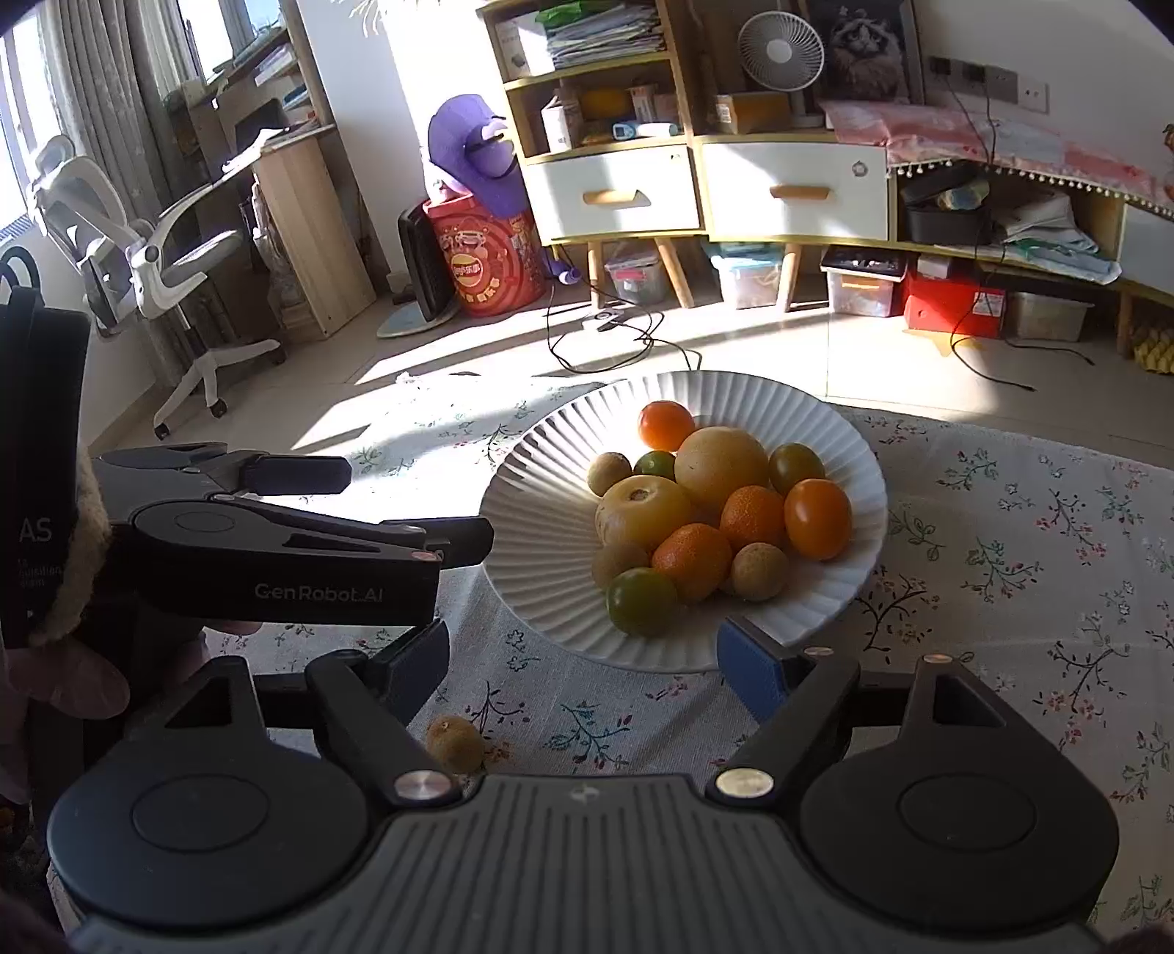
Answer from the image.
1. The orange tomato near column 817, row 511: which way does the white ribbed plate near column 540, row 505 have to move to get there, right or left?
right
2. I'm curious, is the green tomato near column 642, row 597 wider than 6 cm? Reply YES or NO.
NO
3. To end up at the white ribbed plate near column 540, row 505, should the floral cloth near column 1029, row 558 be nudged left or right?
left
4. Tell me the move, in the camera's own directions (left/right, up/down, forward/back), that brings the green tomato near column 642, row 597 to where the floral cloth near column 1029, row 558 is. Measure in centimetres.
right: 21.9 cm / up: 0.7 cm / forward: 0.7 cm
